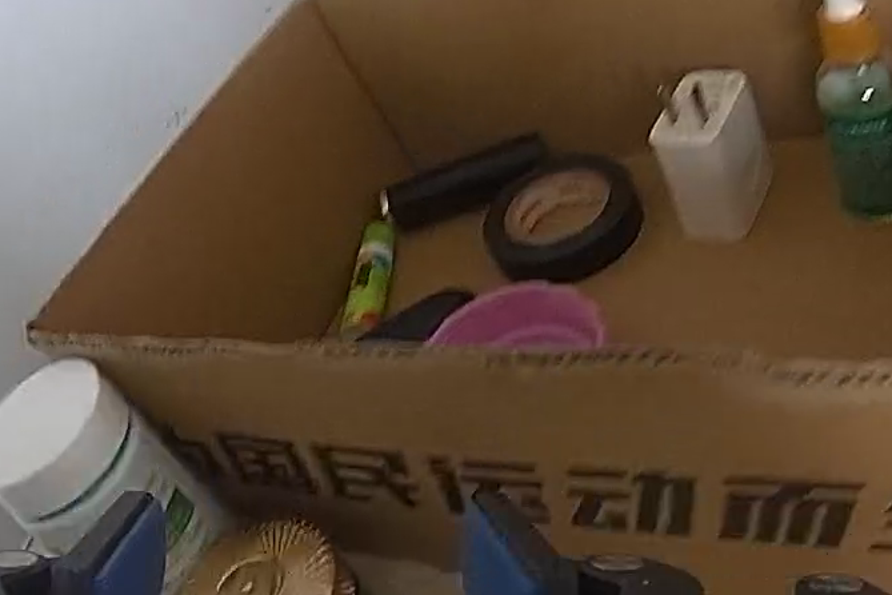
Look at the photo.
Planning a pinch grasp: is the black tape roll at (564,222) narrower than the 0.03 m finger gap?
no
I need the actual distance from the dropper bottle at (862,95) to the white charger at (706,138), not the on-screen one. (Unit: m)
0.058 m
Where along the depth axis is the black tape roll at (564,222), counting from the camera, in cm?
39.1 cm
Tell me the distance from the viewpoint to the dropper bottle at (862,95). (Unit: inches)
11.3 in
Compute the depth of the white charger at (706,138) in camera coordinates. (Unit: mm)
323 mm
